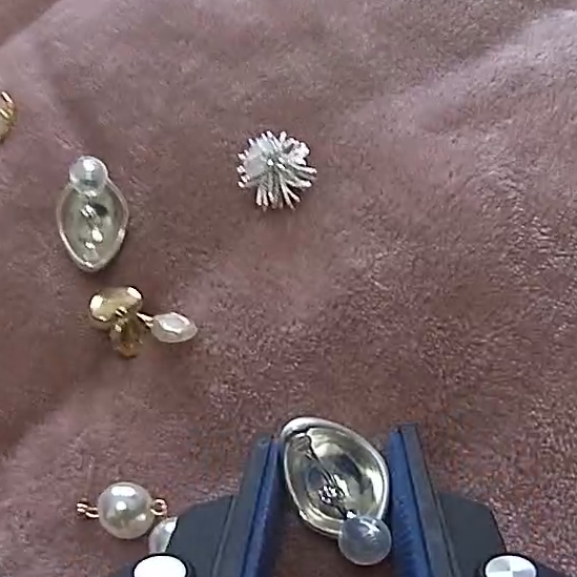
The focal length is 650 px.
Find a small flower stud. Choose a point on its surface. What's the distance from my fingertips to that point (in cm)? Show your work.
Where the fingertips would meet: pixel (344, 462), depth ≈ 12.9 cm
Small flower stud: pixel (276, 170), depth ≈ 16.1 cm
Forward = object depth - fingertip depth = 16.1 - 12.9 = 3.2 cm
Right of the fingertips ≈ -1.7 cm
Down from the fingertips ≈ -6.5 cm
Distance = sqrt(forward^2 + right^2 + down^2) = sqrt(3.2^2 + (-1.7)^2 + (-6.5)^2) = 7.4 cm
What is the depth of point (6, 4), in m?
0.253
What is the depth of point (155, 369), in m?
0.143
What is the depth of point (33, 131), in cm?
18.8
